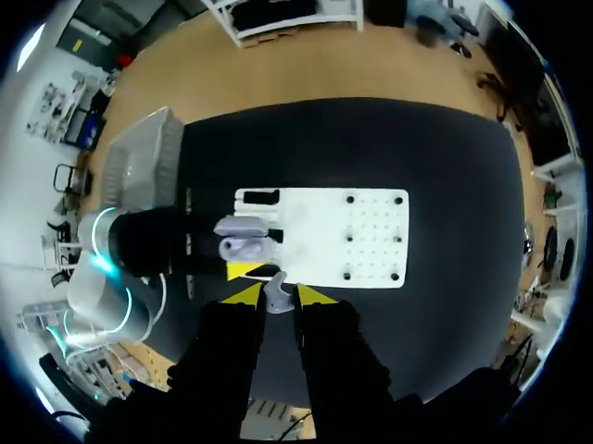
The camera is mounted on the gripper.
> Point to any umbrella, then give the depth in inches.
No umbrella in view, so I can't say.
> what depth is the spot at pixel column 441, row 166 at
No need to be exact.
About 10 in.
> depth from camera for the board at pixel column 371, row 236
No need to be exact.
About 11 in.
